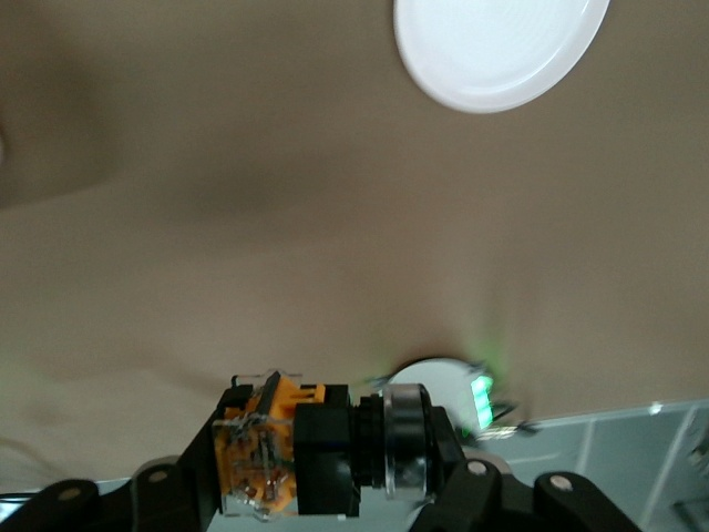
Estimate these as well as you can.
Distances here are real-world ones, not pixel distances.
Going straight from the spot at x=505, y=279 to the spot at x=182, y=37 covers 47.3cm.
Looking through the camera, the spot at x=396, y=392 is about 13.9cm away.
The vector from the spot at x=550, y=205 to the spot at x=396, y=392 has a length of 44.9cm.
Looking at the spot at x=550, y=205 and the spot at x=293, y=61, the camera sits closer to the spot at x=293, y=61.
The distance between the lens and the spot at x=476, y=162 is 47.8cm.
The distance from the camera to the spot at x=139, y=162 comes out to 47.5cm.
